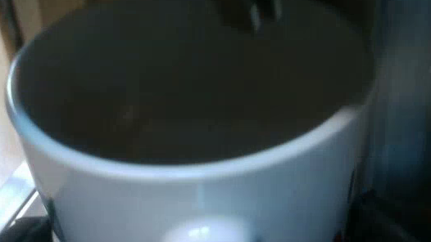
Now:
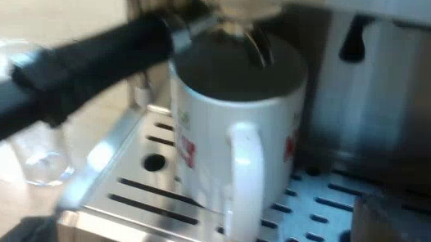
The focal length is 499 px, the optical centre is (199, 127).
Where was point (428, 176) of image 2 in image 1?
out of view
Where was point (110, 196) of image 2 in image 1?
out of view
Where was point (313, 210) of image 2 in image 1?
out of view
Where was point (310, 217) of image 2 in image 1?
out of view
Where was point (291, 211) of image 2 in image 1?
out of view
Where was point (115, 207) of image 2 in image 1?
out of view
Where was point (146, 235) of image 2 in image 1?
out of view
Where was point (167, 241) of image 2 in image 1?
out of view
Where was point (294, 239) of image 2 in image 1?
out of view
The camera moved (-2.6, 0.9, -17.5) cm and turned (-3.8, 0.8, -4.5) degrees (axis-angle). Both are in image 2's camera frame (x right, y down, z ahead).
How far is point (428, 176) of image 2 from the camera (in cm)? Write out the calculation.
Match in image 1: out of view, so can't triangulate
Depth by eye ≈ 35.4 cm
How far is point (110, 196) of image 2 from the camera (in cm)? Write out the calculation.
Match in image 1: out of view, so can't triangulate
Depth by eye ≈ 34.6 cm
